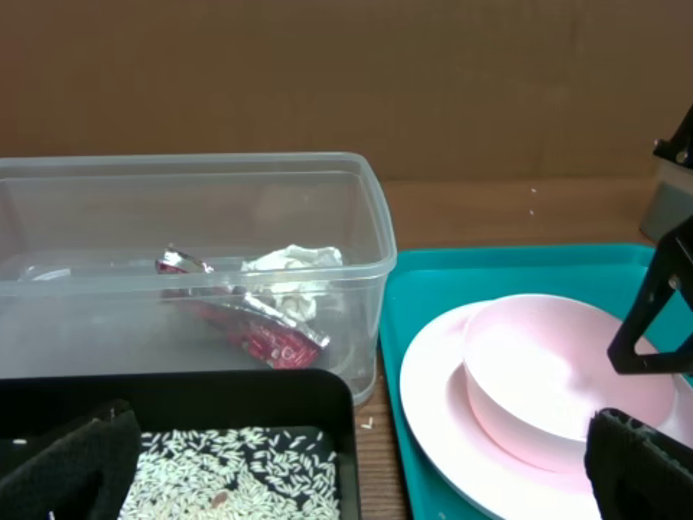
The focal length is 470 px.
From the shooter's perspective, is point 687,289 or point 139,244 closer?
point 687,289

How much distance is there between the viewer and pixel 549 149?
61.4 cm

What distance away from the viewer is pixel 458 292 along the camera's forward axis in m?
0.41

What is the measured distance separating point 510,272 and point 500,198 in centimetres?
17.3

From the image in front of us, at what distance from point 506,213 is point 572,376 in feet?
0.90

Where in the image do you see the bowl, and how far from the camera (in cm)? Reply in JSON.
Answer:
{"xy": [553, 377], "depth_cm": 31.1}

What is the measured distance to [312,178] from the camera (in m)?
0.40

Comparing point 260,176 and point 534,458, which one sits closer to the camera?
point 534,458

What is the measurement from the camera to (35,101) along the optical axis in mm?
549

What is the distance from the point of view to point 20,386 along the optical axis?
265mm

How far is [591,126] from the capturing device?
0.60m

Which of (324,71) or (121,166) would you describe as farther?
(324,71)

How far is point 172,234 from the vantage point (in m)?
0.43

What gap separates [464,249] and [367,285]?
0.702ft

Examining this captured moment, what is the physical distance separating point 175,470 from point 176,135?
42.7 centimetres

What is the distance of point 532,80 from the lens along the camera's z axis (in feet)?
1.85

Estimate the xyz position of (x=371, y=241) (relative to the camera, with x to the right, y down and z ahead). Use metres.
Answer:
(0.018, -0.013, 0.333)

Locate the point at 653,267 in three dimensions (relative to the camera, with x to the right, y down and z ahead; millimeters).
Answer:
(147, 4, 218)
